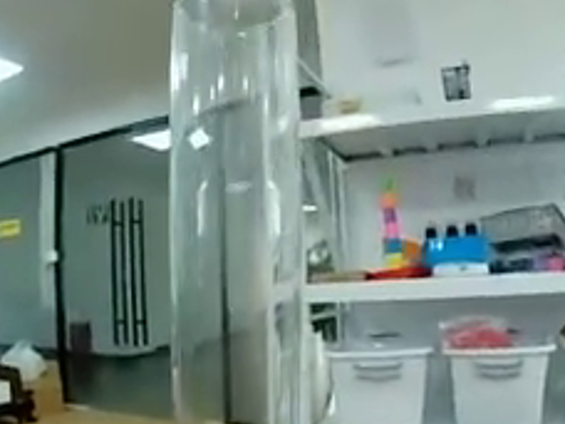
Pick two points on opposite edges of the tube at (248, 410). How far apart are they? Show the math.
True size ≈ 2.3 cm
Endpoints: (177, 410), (296, 410)
Size in the image = 296 - 177 = 119 px
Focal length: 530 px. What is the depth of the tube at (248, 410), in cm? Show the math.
Distance = focal length · true size / size in the image = 530 · 2.3 / 119 = 10.2 cm
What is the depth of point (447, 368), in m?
1.503
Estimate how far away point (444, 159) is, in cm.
175.7
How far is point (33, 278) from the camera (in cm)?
441.1
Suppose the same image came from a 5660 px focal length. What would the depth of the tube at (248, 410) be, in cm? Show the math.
Distance = focal length · true size / size in the image = 5660 · 2.3 / 119 = 109.4 cm
